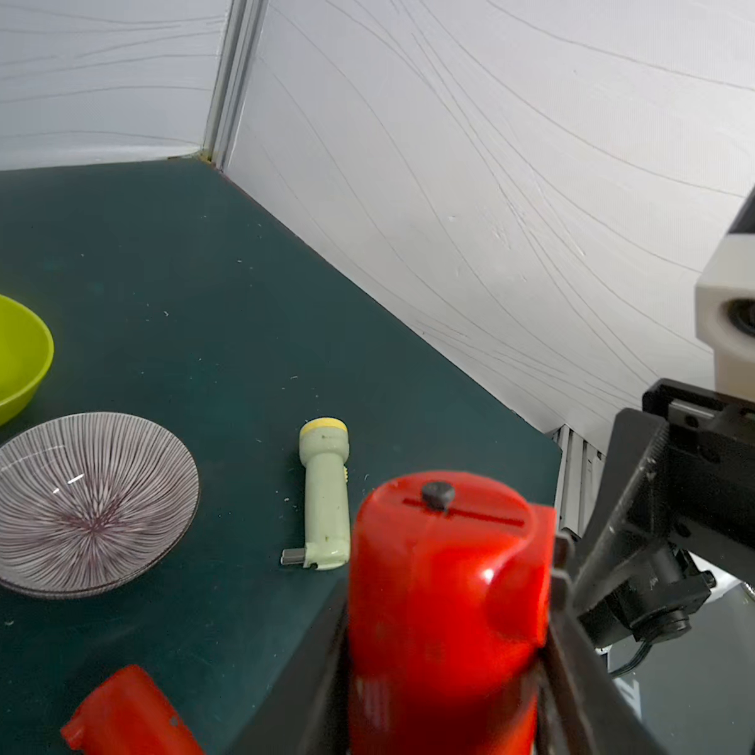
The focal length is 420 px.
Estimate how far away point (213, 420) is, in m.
0.39
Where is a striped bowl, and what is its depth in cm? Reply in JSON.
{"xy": [78, 507], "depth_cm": 28.2}
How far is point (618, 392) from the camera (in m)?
0.66
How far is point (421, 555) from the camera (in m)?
0.07
